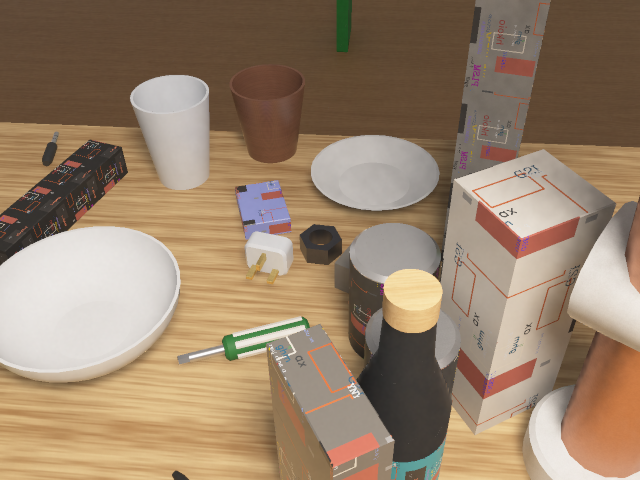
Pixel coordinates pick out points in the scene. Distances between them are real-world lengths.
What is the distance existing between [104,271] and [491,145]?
1.275 ft

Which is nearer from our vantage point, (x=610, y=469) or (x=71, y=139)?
(x=610, y=469)

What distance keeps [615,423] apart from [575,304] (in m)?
0.100

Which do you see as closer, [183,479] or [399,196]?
[183,479]

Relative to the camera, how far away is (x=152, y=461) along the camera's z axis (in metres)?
0.535

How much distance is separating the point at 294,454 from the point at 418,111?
2.153m

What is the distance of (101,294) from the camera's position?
66.6 centimetres

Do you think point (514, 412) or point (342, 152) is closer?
point (514, 412)

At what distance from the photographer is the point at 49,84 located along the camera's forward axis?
265.3cm

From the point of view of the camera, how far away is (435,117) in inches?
95.40

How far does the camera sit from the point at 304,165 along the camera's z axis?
0.832 metres

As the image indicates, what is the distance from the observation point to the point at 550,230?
1.368 ft

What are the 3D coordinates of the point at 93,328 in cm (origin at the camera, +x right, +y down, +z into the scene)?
(-21.1, 8.2, 63.5)

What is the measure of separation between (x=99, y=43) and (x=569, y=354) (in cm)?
275.2

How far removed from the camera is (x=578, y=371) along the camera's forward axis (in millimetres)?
593

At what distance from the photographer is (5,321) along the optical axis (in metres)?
0.617

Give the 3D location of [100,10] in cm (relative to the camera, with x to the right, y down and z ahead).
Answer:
(-102.2, -106.9, 317.6)
